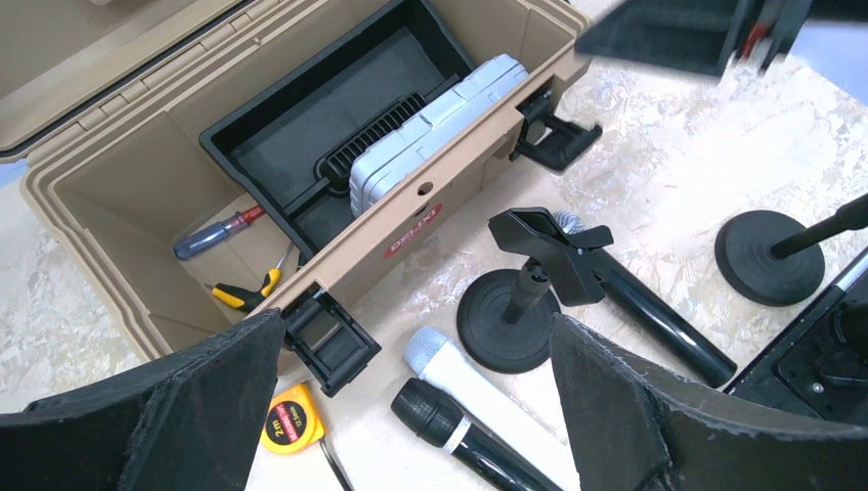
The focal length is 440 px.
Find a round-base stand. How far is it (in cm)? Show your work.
Pixel: (776, 281)
Opposite edges: (738, 216), (800, 300)
Size in the image = √((800 − 738)² + (300 − 216)²) = 104 px
Actual size ≈ 10.5 cm
Depth = focal length × actual size / size in the image = 440 × 10.5 / 104 = 44.4 cm
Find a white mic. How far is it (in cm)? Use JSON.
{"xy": [435, 358], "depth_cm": 41.2}
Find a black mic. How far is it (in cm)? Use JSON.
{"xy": [426, 409], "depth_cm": 40.0}
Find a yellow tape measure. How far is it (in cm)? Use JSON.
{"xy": [294, 430], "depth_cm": 41.5}
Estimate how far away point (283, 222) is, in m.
0.420
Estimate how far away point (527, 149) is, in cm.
39.0
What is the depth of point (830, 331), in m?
0.442
